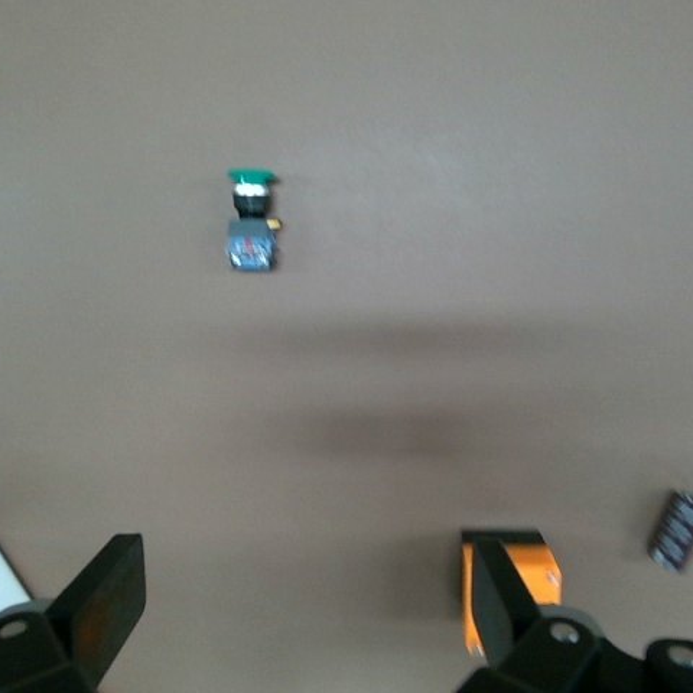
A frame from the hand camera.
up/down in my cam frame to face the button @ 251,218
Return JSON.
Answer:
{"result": "up"}
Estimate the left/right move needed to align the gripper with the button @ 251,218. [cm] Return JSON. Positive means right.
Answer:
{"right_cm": -6.6}
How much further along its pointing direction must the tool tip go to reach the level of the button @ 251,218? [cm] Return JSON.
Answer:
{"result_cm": 30.8}
